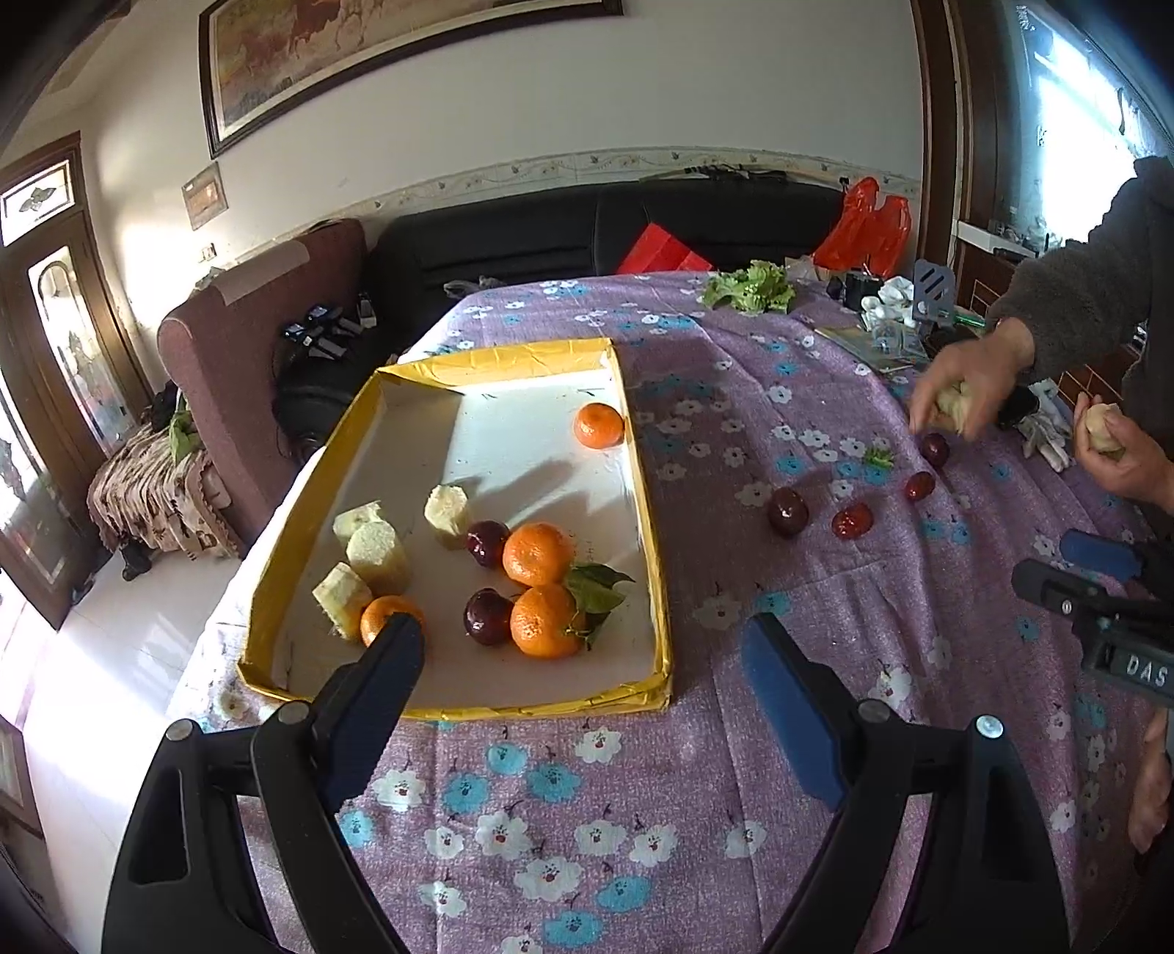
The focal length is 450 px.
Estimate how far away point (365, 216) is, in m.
1.420
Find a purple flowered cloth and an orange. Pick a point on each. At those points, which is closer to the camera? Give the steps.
Purple flowered cloth: at (670, 829), depth: about 14.7 cm
Orange: at (536, 555), depth: about 22.7 cm
Compare the depths: 14.7 < 22.7
Closer to the camera: purple flowered cloth
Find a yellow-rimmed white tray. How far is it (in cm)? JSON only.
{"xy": [483, 422], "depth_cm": 37.0}
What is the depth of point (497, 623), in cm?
21.1
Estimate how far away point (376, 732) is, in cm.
7.6
